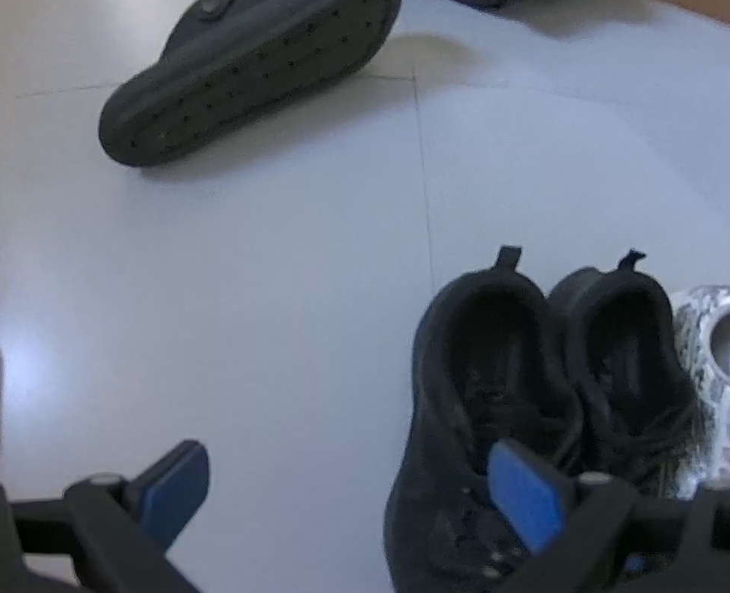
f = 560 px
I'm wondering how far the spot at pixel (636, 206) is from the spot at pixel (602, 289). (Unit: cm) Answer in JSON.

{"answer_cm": 19.3}

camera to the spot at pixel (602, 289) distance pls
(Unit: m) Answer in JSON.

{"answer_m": 0.367}

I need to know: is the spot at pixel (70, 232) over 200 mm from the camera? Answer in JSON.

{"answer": true}

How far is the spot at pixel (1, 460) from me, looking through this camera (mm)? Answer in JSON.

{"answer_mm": 372}

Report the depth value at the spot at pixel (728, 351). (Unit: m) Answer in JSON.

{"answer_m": 0.423}

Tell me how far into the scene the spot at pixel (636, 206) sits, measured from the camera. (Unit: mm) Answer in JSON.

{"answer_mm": 505}

